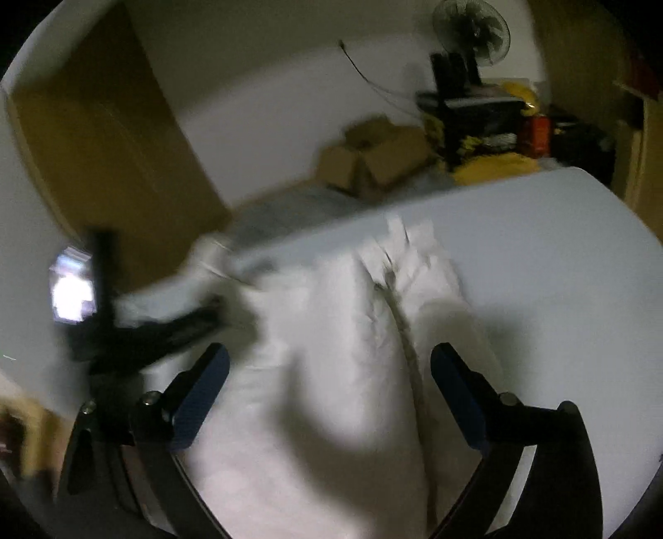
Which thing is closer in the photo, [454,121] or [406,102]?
[454,121]

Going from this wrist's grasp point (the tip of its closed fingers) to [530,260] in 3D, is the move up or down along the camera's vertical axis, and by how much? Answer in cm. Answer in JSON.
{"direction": "up", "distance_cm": 5.4}

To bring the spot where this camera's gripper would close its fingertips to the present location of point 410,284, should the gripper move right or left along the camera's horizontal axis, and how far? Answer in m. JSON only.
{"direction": "right", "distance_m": 0.079}

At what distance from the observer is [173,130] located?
3.724 ft

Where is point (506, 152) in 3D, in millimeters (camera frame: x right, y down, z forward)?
(1011, -719, 1082)

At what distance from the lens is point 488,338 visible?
0.621ft

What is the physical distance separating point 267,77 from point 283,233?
101.0 cm

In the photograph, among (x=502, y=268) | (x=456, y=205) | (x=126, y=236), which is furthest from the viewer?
(x=126, y=236)

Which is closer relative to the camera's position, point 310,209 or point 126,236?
point 126,236

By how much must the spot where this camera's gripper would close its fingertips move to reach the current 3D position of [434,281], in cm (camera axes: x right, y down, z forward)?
(10.4, -3.1, 11.5)

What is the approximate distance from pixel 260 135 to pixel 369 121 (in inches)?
27.47

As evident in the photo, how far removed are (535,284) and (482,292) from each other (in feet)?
0.212

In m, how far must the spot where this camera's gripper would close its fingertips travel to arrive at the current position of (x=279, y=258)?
0.280

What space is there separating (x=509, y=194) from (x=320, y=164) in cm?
110.7

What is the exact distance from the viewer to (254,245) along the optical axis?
1221 mm

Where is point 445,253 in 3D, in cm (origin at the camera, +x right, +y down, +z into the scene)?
(13.4, -2.7, 27.9)

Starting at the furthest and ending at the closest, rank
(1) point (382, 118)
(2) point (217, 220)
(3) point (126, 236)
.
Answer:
1. (2) point (217, 220)
2. (1) point (382, 118)
3. (3) point (126, 236)

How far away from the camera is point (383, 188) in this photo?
116.7 centimetres

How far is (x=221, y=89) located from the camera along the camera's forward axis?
1165mm

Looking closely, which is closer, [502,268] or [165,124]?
[502,268]

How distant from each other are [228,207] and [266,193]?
29.1 centimetres

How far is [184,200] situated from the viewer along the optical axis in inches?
46.66

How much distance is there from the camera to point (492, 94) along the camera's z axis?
2.877ft

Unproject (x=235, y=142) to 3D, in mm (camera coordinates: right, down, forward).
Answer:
(-646, -891, 1430)

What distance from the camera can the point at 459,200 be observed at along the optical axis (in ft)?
1.151

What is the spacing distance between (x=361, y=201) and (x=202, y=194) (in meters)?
0.980

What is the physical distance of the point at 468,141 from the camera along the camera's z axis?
3.539ft
